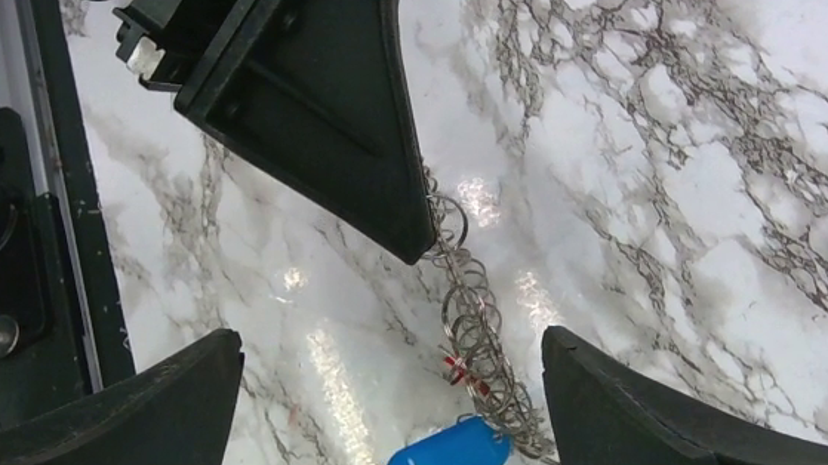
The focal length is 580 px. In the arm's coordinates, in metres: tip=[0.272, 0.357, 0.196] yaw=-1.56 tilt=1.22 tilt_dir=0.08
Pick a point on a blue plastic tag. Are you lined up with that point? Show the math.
Blue plastic tag: pixel (448, 459)
Where the gripper would land if lowered straight down: (467, 411)
Error right in the image ≈ -0.011 m
Error up in the image ≈ -0.025 m
Image right, in the arm's axes = (cos(yaw), sin(yaw)) = (cos(-1.56), sin(-1.56)) = (0.011, -1.000)
Image up, in the arm's axes = (-sin(yaw), cos(yaw)) = (1.000, 0.011)
Move = error right · image right + error up · image up = -0.011 · (0.011, -1.000) + (-0.025) · (1.000, 0.011) = (-0.025, 0.011) m
Target = tip + move = (0.272, 0.357) + (-0.025, 0.011) = (0.247, 0.368) m
Distance to move = √((-0.025)² + 0.011²) = 0.027 m
Lined up (within 0.02 m)? 0.027 ≥ 0.02, so no
